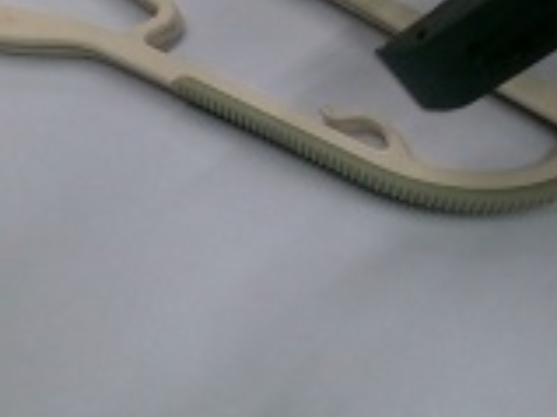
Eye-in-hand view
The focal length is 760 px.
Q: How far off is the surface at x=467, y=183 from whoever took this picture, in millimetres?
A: 220
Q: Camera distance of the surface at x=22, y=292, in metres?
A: 0.190
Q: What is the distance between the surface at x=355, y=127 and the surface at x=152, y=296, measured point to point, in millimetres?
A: 86
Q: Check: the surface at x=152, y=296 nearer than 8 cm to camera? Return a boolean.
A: False
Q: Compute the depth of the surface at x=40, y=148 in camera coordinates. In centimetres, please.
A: 22.2
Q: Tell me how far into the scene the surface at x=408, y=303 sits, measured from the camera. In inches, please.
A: 7.9
